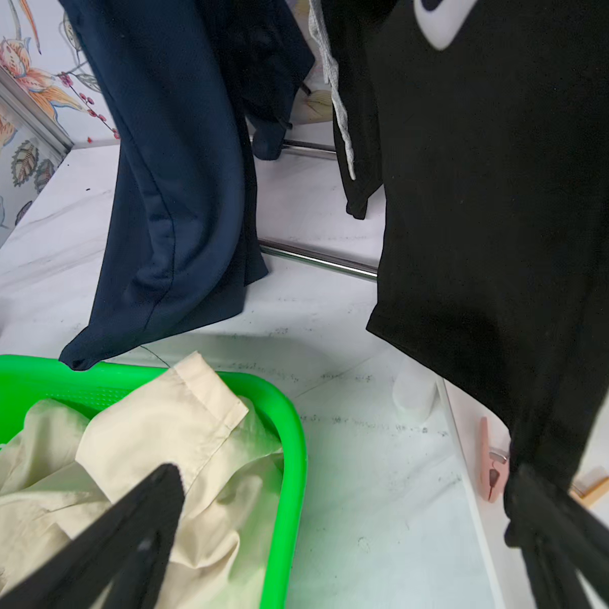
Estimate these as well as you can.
<question>Gripper fingertips to the wooden peg at x=593, y=491, straight line: at most 12 centimeters?</question>
<answer>no</answer>
<question>Pick the wooden peg at x=593, y=491 as your reference: is the pink peg at x=492, y=463 to the left or to the right in the frame?</question>
<answer>left</answer>
